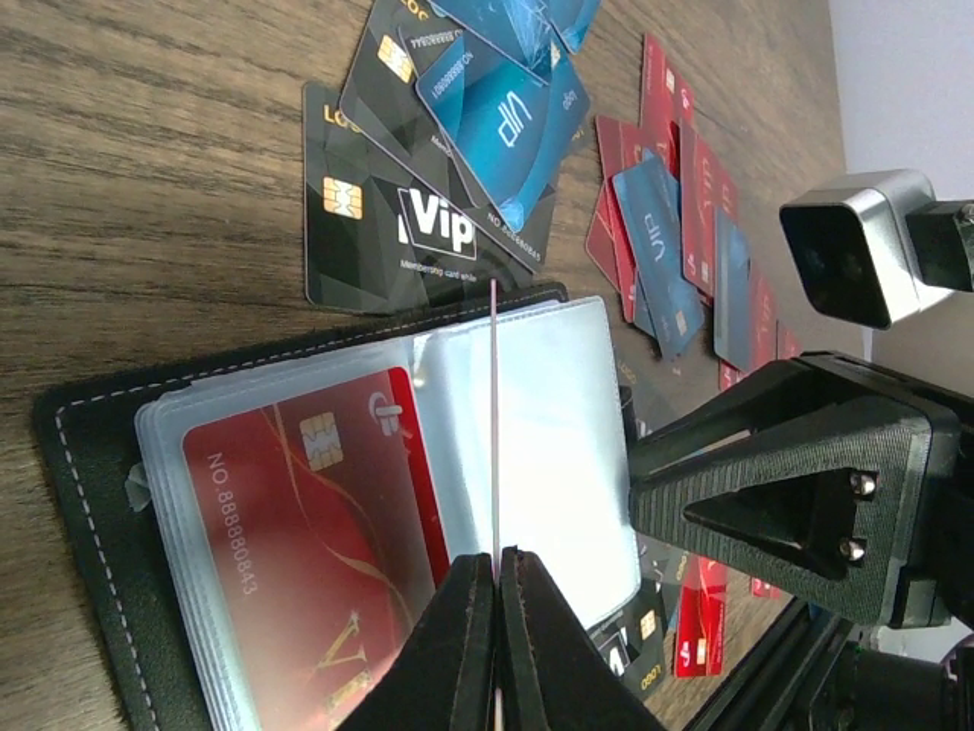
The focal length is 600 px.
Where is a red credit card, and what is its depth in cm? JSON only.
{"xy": [312, 483], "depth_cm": 12.1}
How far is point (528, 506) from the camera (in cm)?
15.9
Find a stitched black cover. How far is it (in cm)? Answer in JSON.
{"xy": [82, 419], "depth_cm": 9.8}
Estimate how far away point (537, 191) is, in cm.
20.3
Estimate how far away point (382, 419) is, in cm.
13.6
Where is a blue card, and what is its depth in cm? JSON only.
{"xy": [512, 122], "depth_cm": 19.5}
